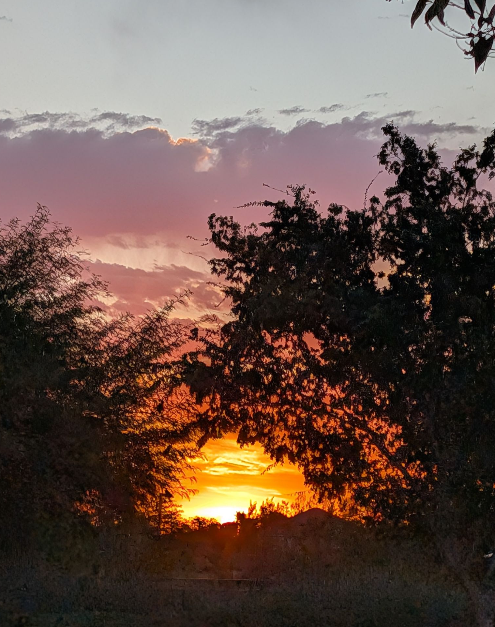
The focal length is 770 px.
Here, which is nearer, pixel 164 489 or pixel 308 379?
pixel 308 379

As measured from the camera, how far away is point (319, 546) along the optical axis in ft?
88.0

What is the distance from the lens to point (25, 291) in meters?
24.9

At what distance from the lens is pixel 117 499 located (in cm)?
2517

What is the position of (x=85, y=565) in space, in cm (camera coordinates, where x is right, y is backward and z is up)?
(-500, -2376, -781)

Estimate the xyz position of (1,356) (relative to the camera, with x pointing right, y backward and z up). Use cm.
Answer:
(-745, -2325, -131)

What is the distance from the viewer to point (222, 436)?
58.9 feet

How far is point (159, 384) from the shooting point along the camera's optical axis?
80.0 feet

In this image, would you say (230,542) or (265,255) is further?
(230,542)

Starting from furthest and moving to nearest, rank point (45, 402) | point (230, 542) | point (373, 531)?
point (230, 542)
point (45, 402)
point (373, 531)

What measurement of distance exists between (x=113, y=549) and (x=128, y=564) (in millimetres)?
686

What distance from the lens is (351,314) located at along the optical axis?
53.0ft

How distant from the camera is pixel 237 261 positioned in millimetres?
18353

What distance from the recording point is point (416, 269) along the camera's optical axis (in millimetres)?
16572

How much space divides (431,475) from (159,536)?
1304cm

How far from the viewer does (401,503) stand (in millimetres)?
15594

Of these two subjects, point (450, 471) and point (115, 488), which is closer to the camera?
point (450, 471)

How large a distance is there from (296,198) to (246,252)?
171 centimetres

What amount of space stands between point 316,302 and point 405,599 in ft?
32.2

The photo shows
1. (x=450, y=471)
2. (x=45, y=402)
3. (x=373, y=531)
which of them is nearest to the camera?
(x=450, y=471)

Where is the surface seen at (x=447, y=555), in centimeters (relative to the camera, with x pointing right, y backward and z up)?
(404, -1554, -488)

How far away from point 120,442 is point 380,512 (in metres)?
11.6

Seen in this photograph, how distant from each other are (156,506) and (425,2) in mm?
23250
